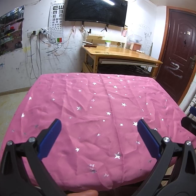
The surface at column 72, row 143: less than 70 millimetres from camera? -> No.
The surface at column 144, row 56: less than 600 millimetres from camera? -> No.
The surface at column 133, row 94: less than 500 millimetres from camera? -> Yes.
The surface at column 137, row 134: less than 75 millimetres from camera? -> No.
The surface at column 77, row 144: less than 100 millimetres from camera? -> No.
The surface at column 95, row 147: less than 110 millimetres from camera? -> No.
